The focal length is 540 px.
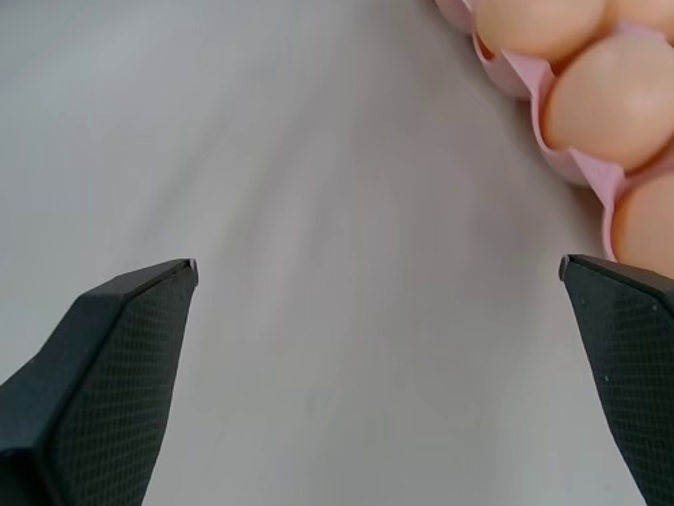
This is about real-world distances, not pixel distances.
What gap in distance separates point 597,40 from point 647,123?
47 millimetres

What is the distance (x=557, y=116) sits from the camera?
0.178 m

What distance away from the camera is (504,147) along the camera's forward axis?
0.692 feet

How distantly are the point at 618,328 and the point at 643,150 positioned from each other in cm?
11.3

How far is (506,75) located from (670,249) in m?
0.086

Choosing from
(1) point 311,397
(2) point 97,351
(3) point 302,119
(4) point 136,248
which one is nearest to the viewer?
(2) point 97,351

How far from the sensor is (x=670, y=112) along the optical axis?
0.162 metres

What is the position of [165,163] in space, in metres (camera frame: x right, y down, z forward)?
(-0.065, -0.034, 0.206)

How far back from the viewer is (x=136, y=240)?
0.187 metres

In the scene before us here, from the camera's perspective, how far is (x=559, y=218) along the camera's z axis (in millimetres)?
192

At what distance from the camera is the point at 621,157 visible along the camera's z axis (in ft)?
0.556

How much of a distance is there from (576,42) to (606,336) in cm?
14.2

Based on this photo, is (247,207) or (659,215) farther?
(247,207)

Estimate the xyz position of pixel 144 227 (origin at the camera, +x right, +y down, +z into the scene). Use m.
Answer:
(-0.067, -0.009, 0.190)

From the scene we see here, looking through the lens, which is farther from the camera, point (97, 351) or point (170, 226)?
point (170, 226)

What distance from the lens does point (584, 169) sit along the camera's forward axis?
166mm

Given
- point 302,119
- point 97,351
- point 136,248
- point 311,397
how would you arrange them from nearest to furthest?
point 97,351
point 311,397
point 136,248
point 302,119

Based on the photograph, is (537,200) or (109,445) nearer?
(109,445)

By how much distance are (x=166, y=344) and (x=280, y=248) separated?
0.332 feet

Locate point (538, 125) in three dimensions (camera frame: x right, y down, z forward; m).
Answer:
(0.070, -0.044, 0.182)

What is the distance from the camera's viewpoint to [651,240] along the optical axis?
154mm

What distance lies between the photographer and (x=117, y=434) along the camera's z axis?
0.222 feet

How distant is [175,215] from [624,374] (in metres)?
0.155
